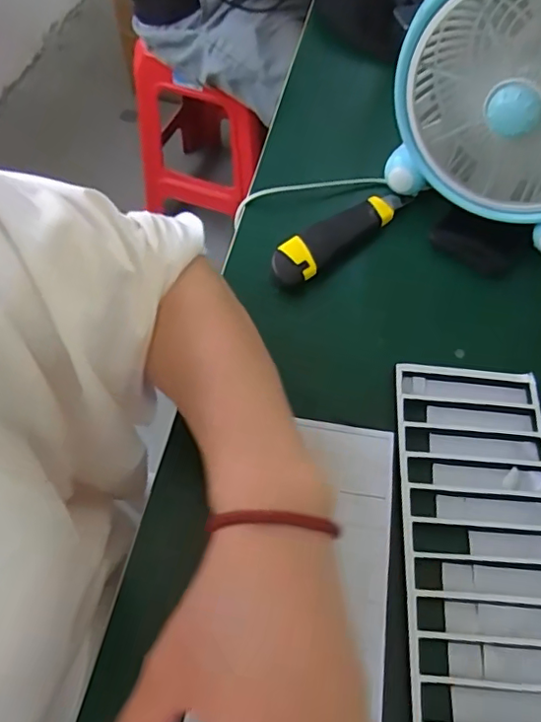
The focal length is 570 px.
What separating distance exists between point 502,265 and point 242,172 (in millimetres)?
962

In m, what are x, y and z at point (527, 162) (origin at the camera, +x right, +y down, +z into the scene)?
(0.237, -0.183, 0.507)

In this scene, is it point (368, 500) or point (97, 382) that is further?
point (368, 500)

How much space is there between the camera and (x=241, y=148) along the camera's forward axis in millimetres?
1295

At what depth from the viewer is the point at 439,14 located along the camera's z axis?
420 mm

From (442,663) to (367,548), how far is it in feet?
0.253

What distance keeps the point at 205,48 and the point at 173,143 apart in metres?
0.621

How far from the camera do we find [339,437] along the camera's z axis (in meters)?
0.410

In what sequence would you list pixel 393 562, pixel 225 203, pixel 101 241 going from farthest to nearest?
pixel 225 203, pixel 393 562, pixel 101 241

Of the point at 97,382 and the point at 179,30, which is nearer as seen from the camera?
the point at 97,382

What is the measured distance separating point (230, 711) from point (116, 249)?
0.232 metres

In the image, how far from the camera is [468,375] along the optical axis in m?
0.441

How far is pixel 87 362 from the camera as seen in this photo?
32.3 centimetres

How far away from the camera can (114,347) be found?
333 millimetres

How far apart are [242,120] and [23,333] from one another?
1.054 metres

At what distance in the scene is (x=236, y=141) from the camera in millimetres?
1298

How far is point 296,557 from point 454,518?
171 mm

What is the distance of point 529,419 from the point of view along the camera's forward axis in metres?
0.420

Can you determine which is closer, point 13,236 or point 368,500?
point 13,236

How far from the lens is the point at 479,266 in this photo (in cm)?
51.9

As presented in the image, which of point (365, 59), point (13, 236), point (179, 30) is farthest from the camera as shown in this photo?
point (179, 30)

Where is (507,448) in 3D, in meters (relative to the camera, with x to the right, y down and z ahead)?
(0.174, 0.064, 0.409)

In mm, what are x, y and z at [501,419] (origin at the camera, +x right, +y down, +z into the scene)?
(175, 45, 422)
